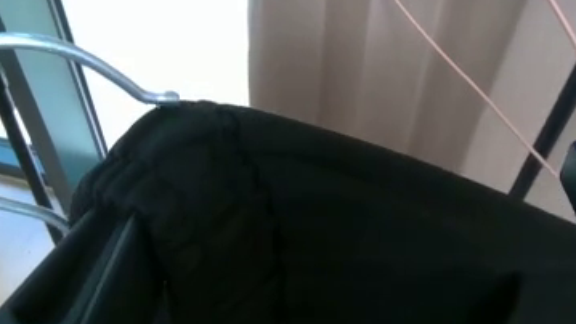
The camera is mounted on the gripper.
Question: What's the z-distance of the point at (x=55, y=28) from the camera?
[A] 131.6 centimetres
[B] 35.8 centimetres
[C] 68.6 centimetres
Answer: A

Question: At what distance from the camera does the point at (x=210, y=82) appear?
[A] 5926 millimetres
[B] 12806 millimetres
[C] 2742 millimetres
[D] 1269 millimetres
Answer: D

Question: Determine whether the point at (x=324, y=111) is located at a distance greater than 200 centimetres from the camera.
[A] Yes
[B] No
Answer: B

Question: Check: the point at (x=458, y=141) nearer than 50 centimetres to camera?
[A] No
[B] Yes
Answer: A

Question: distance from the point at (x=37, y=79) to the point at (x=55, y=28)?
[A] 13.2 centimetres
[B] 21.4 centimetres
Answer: A

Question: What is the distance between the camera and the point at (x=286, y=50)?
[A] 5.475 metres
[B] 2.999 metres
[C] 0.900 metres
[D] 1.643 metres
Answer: C

